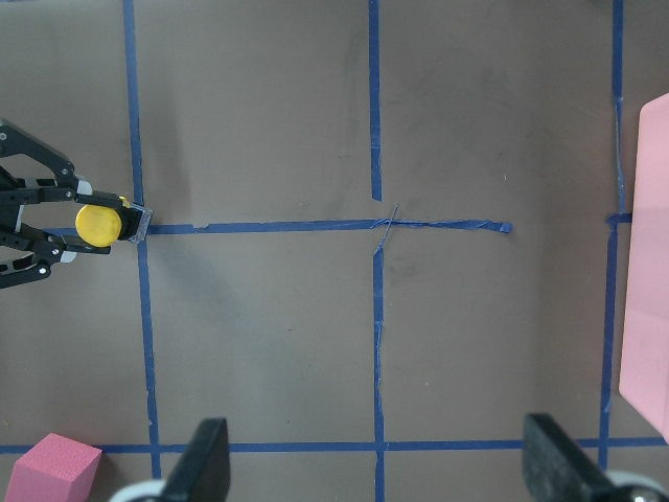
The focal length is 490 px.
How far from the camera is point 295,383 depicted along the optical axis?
20.13 inches

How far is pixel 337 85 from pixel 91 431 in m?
0.448

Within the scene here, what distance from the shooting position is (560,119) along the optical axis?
475 mm

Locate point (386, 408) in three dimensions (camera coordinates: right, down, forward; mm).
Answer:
(53, 164, 512)

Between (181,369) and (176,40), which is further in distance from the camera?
(181,369)

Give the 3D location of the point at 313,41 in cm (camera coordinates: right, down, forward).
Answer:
(-2.2, -20.6, 47.3)

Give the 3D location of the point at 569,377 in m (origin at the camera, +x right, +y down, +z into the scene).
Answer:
(0.242, 0.129, 0.502)

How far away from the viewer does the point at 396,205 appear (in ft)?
1.602

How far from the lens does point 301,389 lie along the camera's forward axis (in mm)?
512

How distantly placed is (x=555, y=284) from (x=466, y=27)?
269 millimetres

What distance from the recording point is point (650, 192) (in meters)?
0.450

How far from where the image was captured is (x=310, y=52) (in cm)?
47.4

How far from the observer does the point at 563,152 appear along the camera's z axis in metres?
0.478

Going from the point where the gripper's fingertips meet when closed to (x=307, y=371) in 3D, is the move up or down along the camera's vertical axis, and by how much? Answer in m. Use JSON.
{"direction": "down", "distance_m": 0.067}

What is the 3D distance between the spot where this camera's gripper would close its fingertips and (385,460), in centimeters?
39.6

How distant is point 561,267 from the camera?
19.31 inches

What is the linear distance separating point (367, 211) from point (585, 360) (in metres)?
0.273

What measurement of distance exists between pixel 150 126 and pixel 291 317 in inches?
9.45

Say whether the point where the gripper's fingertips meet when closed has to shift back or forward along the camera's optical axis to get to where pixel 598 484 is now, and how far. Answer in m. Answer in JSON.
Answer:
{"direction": "back", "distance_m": 0.051}

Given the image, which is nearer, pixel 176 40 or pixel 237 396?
pixel 176 40

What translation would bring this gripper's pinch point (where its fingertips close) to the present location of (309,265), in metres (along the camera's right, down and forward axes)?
(-0.039, -0.045, 0.337)

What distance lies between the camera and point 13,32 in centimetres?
48.0

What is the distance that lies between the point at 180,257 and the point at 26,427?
256 millimetres

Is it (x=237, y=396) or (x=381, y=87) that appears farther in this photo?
(x=237, y=396)

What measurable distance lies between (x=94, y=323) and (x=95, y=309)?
0.016m
